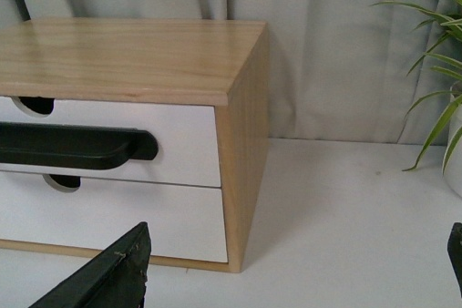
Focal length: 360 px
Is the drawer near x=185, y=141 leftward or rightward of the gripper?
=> For the drawer near x=185, y=141, it's left.
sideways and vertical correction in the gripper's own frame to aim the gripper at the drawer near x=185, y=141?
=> You'd move 7.3cm to the left and 7.6cm down.
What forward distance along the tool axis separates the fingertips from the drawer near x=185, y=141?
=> Something like 18.9cm.
